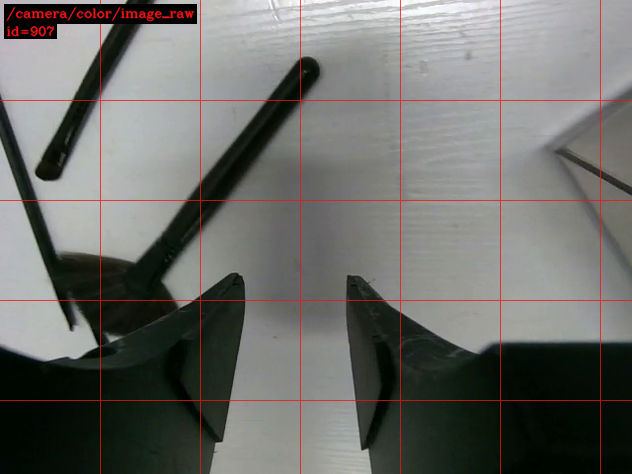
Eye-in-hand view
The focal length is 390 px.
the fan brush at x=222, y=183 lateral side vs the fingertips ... Left
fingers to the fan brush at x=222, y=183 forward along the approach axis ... 2.1 inches
